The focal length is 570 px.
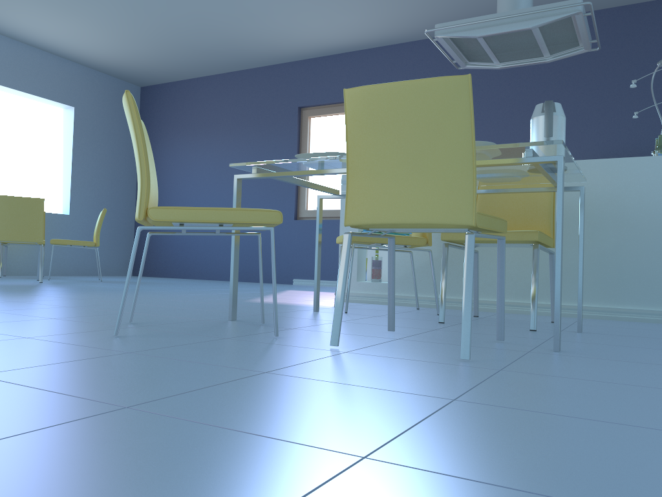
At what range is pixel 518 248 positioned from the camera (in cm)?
304

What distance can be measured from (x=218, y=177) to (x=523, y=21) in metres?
4.50

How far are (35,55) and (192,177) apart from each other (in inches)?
83.6

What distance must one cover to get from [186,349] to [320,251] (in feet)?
4.52

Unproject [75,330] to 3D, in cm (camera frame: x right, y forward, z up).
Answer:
(-77, 172, -25)

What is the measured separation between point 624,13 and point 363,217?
14.7ft

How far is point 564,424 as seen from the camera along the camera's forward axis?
2.74ft

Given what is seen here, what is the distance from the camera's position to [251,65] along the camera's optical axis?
6.63 metres

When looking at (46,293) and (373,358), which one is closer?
(373,358)

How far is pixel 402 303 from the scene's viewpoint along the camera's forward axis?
3332 mm

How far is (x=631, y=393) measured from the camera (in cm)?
107

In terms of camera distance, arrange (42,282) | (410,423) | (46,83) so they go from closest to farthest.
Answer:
1. (410,423)
2. (42,282)
3. (46,83)

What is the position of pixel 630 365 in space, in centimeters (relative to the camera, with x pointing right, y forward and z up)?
(74, 141, -29)

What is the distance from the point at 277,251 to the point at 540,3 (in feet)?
11.7

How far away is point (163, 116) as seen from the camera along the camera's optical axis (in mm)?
7374

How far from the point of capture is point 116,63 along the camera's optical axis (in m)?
6.72

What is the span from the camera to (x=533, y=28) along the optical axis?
10.2ft

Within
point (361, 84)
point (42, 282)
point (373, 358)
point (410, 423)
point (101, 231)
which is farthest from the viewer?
point (101, 231)

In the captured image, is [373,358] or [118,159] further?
[118,159]

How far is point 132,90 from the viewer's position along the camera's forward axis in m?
7.47

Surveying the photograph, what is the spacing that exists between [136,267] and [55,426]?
23.3 ft

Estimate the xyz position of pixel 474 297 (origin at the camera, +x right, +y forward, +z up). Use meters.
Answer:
(0.68, 2.71, -0.23)

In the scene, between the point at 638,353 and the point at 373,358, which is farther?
the point at 638,353
